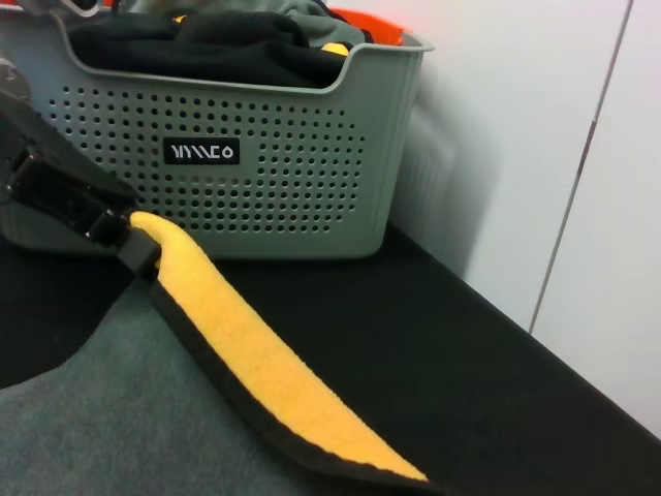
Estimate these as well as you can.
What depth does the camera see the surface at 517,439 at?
around 388 millimetres

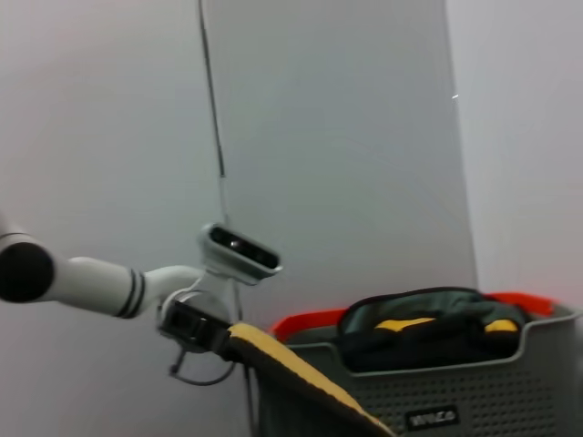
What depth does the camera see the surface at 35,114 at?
around 839 millimetres

